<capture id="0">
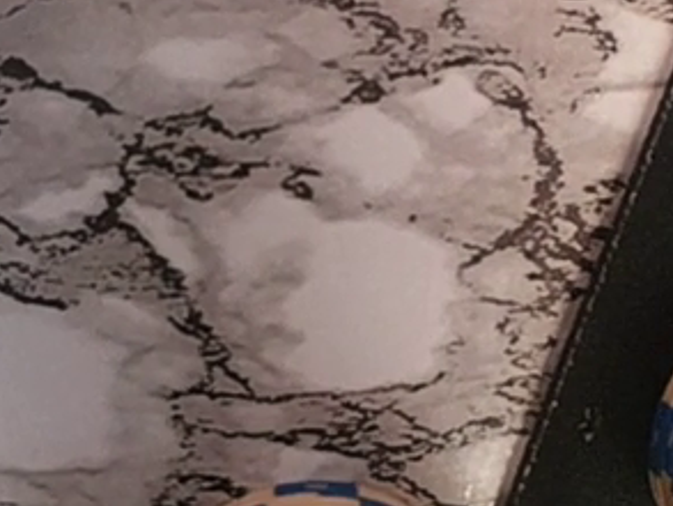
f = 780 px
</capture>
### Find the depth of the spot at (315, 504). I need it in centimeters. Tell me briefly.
Roughly 8.3 centimeters.

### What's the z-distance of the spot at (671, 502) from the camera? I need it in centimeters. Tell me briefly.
About 9.1 centimeters.

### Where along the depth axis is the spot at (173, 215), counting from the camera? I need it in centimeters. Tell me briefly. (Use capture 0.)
That's 8.4 centimeters.

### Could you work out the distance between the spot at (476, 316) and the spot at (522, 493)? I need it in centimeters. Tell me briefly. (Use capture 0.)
roughly 2.5 centimeters

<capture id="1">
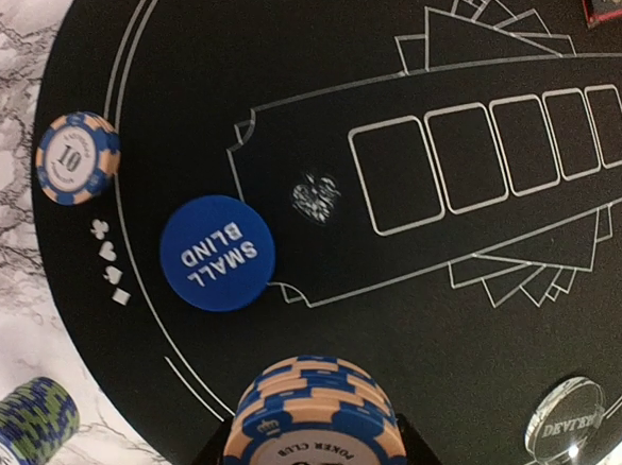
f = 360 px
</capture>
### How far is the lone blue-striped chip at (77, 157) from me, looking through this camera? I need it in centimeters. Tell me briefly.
Roughly 12.8 centimeters from the viewpoint.

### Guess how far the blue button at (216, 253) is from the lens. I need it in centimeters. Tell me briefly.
The depth is 14.3 centimeters.

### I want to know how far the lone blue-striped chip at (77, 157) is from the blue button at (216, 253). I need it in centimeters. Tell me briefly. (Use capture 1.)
About 7.5 centimeters, straight-line.

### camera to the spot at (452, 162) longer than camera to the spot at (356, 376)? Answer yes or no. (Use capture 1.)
yes

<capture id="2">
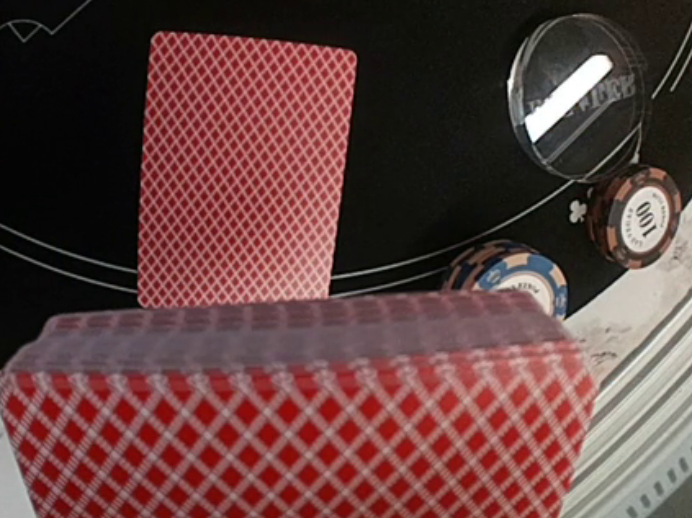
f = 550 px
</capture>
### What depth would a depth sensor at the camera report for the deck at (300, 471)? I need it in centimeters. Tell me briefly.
The depth is 5.4 centimeters.

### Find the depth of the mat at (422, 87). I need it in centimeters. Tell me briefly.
I'd estimate 17.1 centimeters.

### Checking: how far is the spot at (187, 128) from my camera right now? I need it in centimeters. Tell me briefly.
Roughly 15.9 centimeters.

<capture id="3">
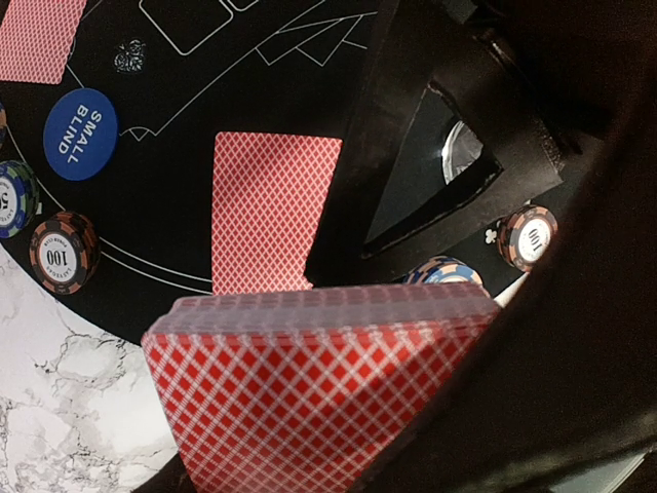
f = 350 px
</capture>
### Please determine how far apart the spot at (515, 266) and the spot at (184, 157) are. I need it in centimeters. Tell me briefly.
Around 19.1 centimeters.

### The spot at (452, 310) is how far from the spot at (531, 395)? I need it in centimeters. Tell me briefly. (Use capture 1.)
They're about 8.0 centimeters apart.

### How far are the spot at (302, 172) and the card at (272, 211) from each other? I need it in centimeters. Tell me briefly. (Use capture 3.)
~2.4 centimeters

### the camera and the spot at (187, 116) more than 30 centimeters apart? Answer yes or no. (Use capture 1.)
no

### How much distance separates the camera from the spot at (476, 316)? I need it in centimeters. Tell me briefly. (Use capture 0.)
9.2 centimeters, roughly.

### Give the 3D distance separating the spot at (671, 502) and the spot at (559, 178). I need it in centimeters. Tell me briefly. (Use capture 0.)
Around 4.4 centimeters.

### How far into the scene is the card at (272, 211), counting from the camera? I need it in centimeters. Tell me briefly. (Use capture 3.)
Around 16.9 centimeters.

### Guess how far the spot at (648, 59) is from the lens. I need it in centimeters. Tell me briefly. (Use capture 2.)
It's roughly 18.7 centimeters from the lens.

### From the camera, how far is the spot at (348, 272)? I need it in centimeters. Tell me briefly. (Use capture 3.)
Close to 9.0 centimeters.

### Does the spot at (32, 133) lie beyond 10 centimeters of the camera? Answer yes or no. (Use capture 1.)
yes

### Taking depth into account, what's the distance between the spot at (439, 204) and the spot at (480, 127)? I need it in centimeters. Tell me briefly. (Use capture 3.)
Looks like 2.4 centimeters.

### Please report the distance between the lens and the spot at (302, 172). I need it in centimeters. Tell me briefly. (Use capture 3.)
Close to 16.6 centimeters.

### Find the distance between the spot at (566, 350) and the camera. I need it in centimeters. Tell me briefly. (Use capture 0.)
Roughly 9.3 centimeters.

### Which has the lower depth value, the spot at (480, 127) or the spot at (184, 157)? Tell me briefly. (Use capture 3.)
The spot at (480, 127) is the nearer one.

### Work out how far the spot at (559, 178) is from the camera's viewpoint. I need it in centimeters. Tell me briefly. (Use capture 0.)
I'd estimate 8.9 centimeters.

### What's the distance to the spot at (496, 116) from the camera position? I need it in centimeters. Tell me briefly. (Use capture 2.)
The spot at (496, 116) sits about 18.0 centimeters away.

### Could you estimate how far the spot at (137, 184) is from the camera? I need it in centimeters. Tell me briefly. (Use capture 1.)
It's roughly 14.3 centimeters from the lens.

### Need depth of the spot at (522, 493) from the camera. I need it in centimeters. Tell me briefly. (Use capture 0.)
I'd estimate 9.6 centimeters.

